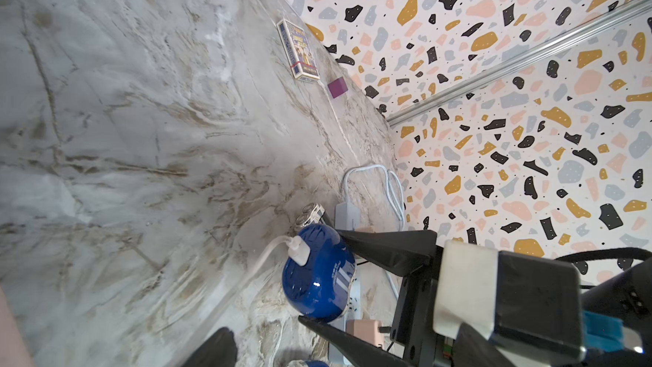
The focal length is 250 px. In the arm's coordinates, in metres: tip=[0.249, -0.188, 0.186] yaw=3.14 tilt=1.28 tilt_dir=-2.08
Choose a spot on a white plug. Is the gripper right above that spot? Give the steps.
White plug: at (300, 252)
Going straight down, the gripper lands at: (137, 344)
Offset right in the picture ≈ 0.017 m
Offset up in the picture ≈ 0.043 m
Picture right, in the arm's axes = (cos(yaw), sin(yaw)) = (cos(3.14), sin(3.14)) = (-1.000, 0.002)
Picture up, in the arm's axes = (-sin(yaw), cos(yaw)) = (-0.002, -1.000)
Move = offset right × picture right + offset up × picture up = 0.017 × (-1.000, 0.002) + 0.043 × (-0.002, -1.000) = (-0.017, -0.043) m
Target = tip + move = (0.249, -0.188) + (-0.017, -0.043) = (0.232, -0.231) m
Distance to move = √((-0.017)² + (-0.043)²) = 0.046 m
Lined up (within 0.02 m)? 0.046 ≥ 0.02, so no
